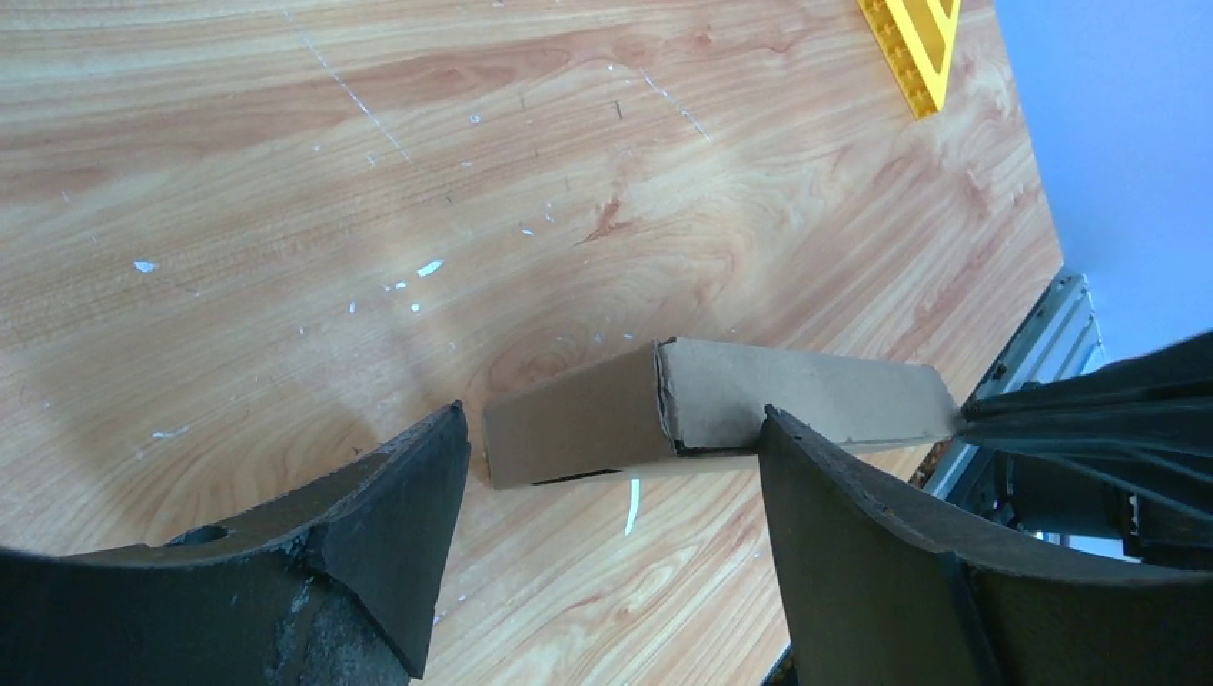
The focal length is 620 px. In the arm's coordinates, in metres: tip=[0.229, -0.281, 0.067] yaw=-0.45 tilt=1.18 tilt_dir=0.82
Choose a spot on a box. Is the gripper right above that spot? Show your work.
Box: pixel (654, 413)
Going straight down, the gripper lands at: (611, 420)
Gap right in the image ≈ -0.004 m
Gap up in the image ≈ 0.000 m
Image right, in the arm's axes = (cos(yaw), sin(yaw)) = (cos(-0.45), sin(-0.45)) = (0.900, -0.435)
Image up, in the arm's axes = (-sin(yaw), cos(yaw)) = (0.435, 0.900)
Move = gap right × image right + gap up × image up = -0.004 × (0.900, -0.435) + 0.000 × (0.435, 0.900) = (-0.004, 0.002) m
Goal = tip + move = (0.229, -0.281) + (-0.004, 0.002) = (0.225, -0.279) m
Distance to move = √((-0.004)² + 0.002²) = 0.004 m
Lined up (within 0.02 m)? 0.004 < 0.02, so yes
